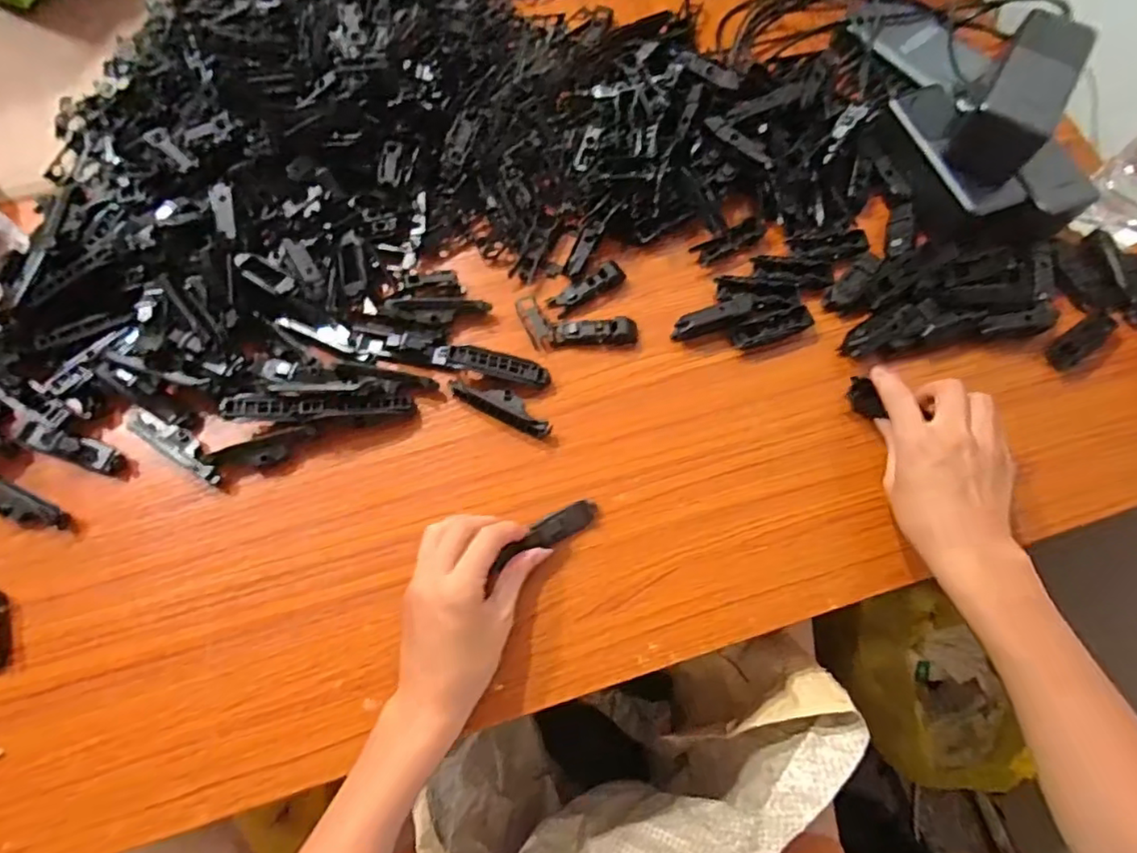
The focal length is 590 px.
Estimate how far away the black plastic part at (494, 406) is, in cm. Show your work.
Opposite edges: (450, 381), (551, 432)
Physical size ≈ 8.2 cm
Size in pixels = √((551 - 450)² + (432 - 381)²) = 113 px
Depth = focal length · physical size / size in pixels = 590 · 8.2 / 113 = 42.8 cm
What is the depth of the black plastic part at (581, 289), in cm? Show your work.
Opposite edges: (549, 308), (618, 264)
Physical size ≈ 6.4 cm
Size in pixels = √((618 - 549)² + (308 - 264)²) = 82 px
Depth = focal length · physical size / size in pixels = 590 · 6.4 / 82 = 46.0 cm
